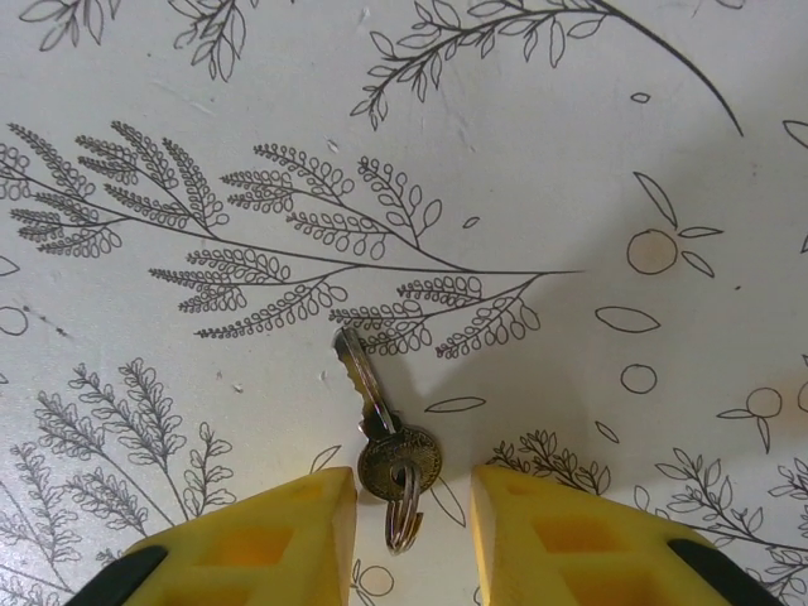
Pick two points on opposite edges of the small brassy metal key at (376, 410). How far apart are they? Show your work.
Real span: about 4.0 cm
Edge pixels: (342, 329), (422, 518)
Apparent span = sqrt((422 - 342)^2 + (518 - 329)^2) = 205 px
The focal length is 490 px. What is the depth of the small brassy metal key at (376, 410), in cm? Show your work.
Distance = focal length * real span / apparent span = 490 * 4.0 / 205 = 9.6 cm
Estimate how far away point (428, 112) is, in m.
0.083
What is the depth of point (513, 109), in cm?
8.2
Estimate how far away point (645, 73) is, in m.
0.080
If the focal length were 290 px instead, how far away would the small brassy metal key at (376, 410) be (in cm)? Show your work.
Distance = focal length * real span / apparent span = 290 * 4.0 / 205 = 5.7 cm
